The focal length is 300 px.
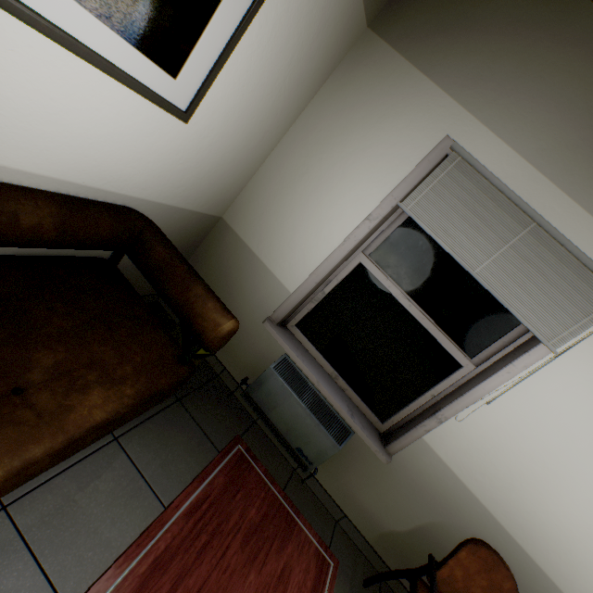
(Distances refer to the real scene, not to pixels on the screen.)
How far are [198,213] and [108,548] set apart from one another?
193cm

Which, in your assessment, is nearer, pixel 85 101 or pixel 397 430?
pixel 85 101

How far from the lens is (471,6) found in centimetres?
171

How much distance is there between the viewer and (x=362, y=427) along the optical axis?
2154 millimetres

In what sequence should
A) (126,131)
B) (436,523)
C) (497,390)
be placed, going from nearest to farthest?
1. (126,131)
2. (497,390)
3. (436,523)

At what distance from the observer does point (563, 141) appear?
1.64m

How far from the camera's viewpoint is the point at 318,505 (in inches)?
92.3

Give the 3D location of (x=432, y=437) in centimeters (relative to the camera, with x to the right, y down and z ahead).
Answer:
(94, 98, 205)

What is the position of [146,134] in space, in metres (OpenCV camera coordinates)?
(-0.71, -0.77, 1.41)

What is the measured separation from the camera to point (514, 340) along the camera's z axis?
6.43 ft

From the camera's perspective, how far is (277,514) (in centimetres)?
143

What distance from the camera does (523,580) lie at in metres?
1.96

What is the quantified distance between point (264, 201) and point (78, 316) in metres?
1.44

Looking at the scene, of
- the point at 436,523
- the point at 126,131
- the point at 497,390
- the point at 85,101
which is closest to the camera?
the point at 85,101

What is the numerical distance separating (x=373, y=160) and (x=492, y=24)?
3.03 feet

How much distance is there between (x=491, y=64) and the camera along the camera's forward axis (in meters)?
1.71

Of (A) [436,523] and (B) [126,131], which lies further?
(A) [436,523]

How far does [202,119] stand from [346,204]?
40.4 inches

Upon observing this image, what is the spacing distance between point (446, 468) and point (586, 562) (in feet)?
2.97

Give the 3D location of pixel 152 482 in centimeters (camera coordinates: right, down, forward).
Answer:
(-80, 103, 164)

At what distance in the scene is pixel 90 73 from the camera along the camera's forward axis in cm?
107

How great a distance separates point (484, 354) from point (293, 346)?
134cm

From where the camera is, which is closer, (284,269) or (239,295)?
(284,269)
